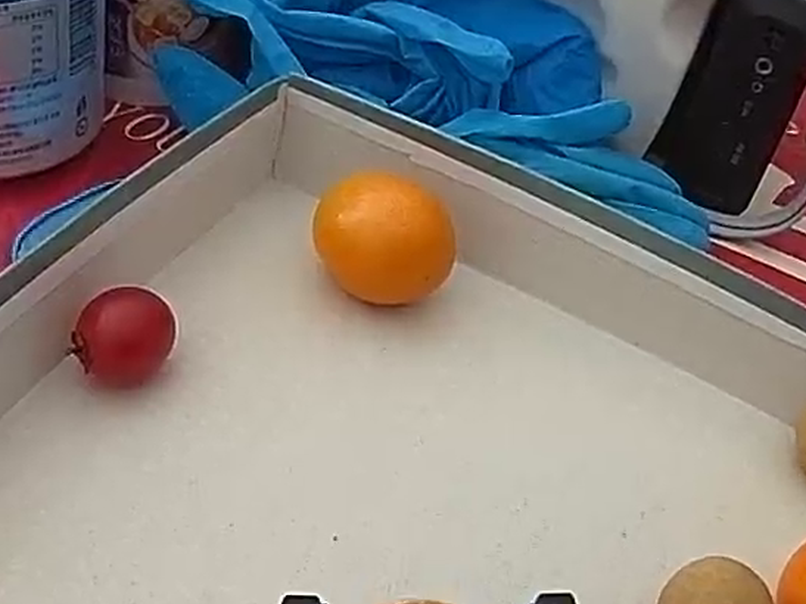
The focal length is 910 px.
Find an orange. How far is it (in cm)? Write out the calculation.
Location: (383, 239)
Edge pixels: (313, 238), (454, 238)
Apparent size = 454 − 313 = 141 px
True size ≈ 3.5 cm
Depth = focal length × true size / apparent size = 910 × 3.5 / 141 = 22.6 cm
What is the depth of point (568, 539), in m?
0.20
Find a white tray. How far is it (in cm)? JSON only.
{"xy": [6, 564], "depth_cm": 16.3}
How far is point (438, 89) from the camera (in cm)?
26.5
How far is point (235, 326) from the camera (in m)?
0.22
